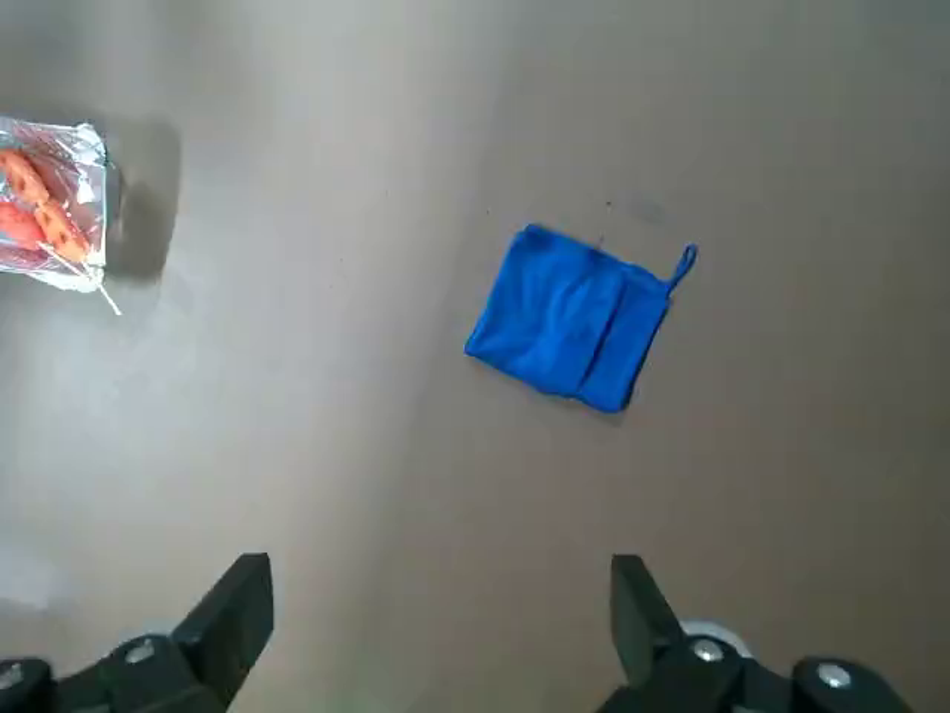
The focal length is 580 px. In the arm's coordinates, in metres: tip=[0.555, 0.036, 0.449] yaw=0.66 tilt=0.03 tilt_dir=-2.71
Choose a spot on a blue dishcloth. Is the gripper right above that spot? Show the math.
Blue dishcloth: pixel (572, 315)
Spot straight below the gripper: (481, 364)
Offset right in the image ≈ 0.092 m
Offset up in the image ≈ 0.050 m
Image right, in the arm's axes = (cos(yaw), sin(yaw)) = (cos(0.66), sin(0.66)) = (0.790, 0.613)
Image up, in the arm's axes = (-sin(yaw), cos(yaw)) = (-0.613, 0.790)
Move = offset right × image right + offset up × image up = 0.092 × (0.790, 0.613) + 0.050 × (-0.613, 0.790) = (0.042, 0.096) m
Goal = tip + move = (0.555, 0.036) + (0.042, 0.096) = (0.597, 0.132) m
Length of the move = √(0.042² + 0.096²) = 0.105 m
Lined up (within 0.02 m)? 0.105 ≥ 0.02, so no
